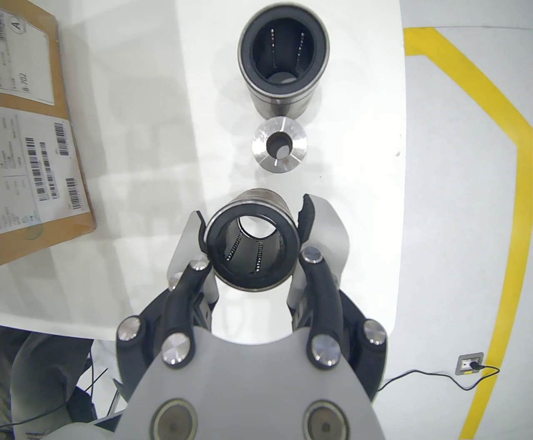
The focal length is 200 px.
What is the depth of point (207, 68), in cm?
17.6
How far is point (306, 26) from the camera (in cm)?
10.2
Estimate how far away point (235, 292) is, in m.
0.226
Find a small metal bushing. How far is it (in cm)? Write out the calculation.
Pixel: (278, 144)
Edge pixels: (259, 165), (299, 125)
Size in the image = sqrt((299 - 259)**2 + (165 - 125)**2) = 57 px
Real size ~ 3.8 cm
Distance = focal length * real size / size in the image = 200 * 3.8 / 57 = 13.3 cm
